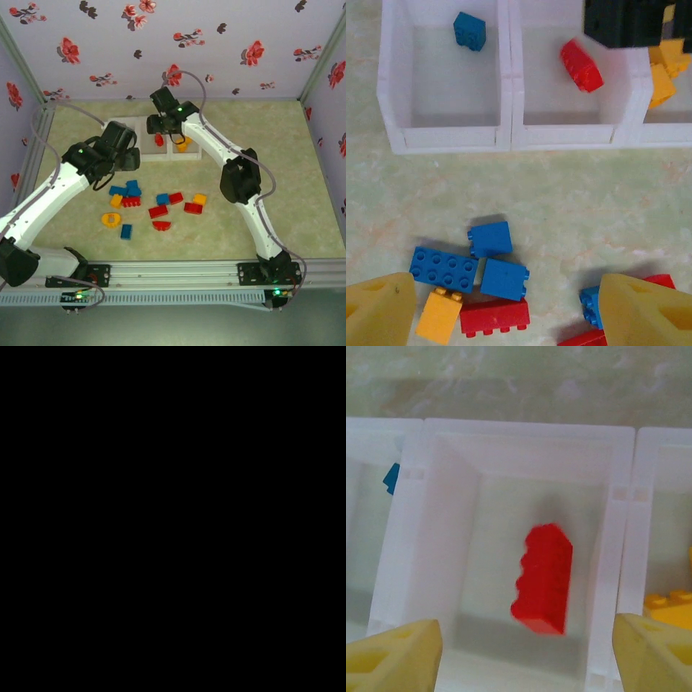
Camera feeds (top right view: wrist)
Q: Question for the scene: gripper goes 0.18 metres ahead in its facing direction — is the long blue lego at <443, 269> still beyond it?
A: nope
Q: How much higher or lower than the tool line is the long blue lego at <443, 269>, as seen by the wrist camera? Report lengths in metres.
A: down: 0.145 metres
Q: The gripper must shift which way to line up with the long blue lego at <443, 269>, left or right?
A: left
